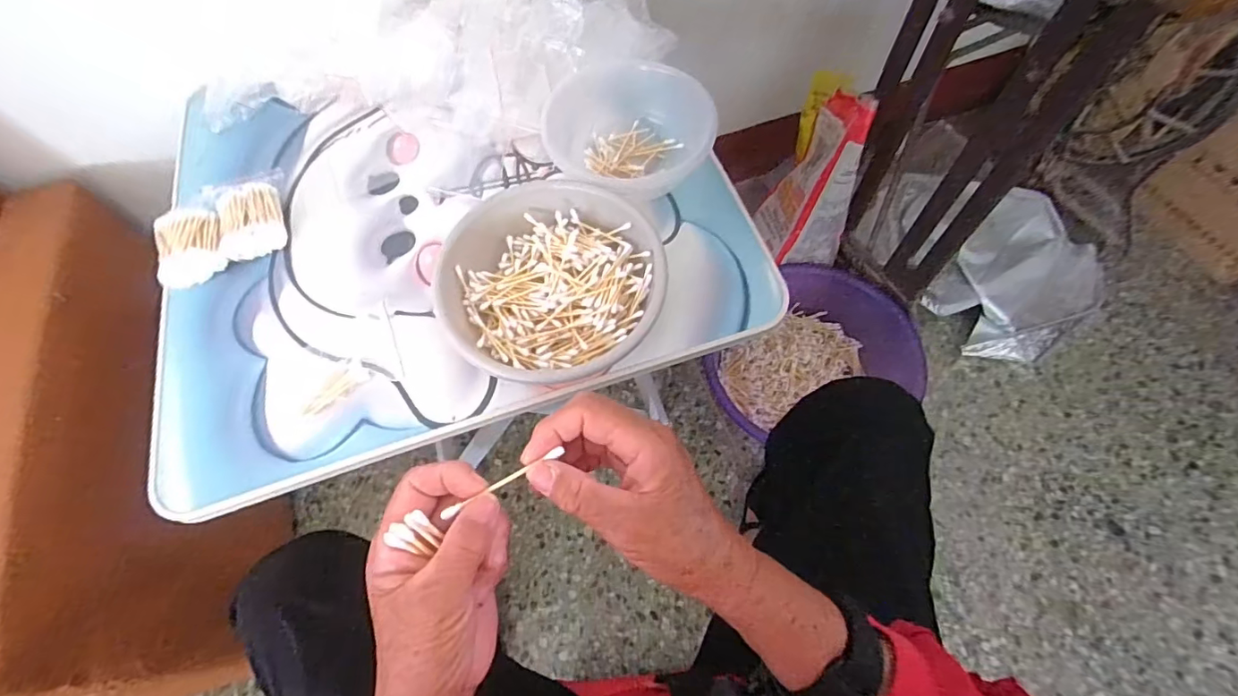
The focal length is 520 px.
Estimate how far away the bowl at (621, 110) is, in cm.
53.5
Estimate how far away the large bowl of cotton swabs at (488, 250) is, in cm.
46.3
